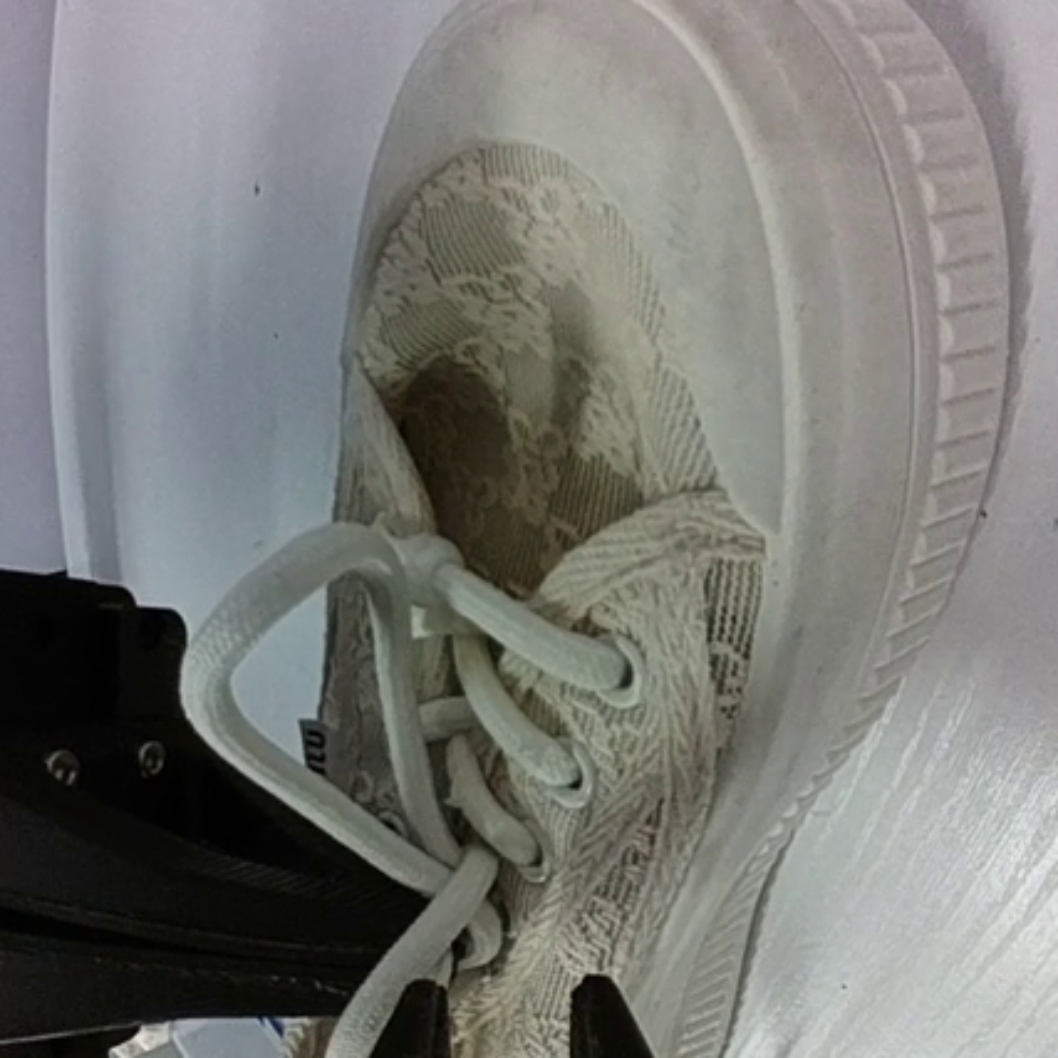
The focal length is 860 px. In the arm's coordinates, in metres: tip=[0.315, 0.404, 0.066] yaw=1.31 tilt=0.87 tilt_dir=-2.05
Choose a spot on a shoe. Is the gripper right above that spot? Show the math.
Shoe: at (682, 308)
Going straight down, the gripper lands at: (622, 945)
Error right in the picture ≈ 0.006 m
Error up in the picture ≈ 0.078 m
Picture right, in the arm's axes = (cos(yaw), sin(yaw)) = (cos(1.31), sin(1.31)) = (0.258, 0.966)
Picture up, in the arm's axes = (-sin(yaw), cos(yaw)) = (-0.966, 0.258)
Move = error right · picture right + error up · picture up = 0.006 · (0.258, 0.966) + 0.078 · (-0.966, 0.258) = (-0.074, 0.026) m
New position = tip + move = (0.315, 0.404) + (-0.074, 0.026) = (0.241, 0.430) m
Distance to move = √((-0.074)² + 0.026²) = 0.078 m
Lined up (within 0.02 m)? 0.078 ≥ 0.02, so no
